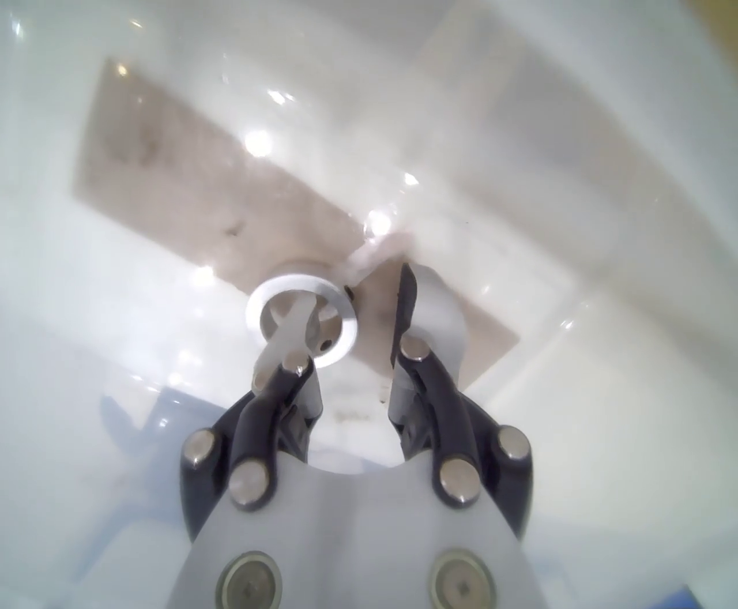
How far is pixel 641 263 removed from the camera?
12.3 centimetres

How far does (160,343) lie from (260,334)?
0.059 meters

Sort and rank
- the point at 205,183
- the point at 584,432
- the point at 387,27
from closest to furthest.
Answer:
the point at 387,27, the point at 205,183, the point at 584,432

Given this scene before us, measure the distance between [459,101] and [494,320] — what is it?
9.7cm

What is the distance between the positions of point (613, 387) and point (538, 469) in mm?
86

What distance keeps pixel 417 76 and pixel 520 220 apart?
6.8 cm

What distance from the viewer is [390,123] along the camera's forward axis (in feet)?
0.323

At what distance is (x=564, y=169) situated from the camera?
105 millimetres

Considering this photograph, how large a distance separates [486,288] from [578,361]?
7.9 centimetres

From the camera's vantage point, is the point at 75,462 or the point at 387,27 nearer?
the point at 387,27

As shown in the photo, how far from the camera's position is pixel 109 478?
20.6 centimetres

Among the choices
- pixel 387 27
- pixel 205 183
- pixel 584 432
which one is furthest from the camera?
pixel 584 432

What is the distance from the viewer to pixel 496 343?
14.3 centimetres

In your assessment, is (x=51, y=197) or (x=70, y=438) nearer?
(x=51, y=197)

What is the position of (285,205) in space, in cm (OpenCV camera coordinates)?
(-2.9, -3.5, 11.1)

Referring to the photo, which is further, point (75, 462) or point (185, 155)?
point (75, 462)

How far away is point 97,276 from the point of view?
12.6cm

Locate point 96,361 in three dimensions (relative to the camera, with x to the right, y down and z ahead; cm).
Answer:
(-14.5, 3.8, 14.9)

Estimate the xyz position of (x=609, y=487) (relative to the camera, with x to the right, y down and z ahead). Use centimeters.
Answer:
(21.5, 16.5, 21.4)

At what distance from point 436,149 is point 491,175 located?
0.96 inches

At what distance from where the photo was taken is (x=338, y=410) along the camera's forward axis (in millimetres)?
164

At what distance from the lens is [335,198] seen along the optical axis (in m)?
0.110

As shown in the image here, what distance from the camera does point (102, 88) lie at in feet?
0.302
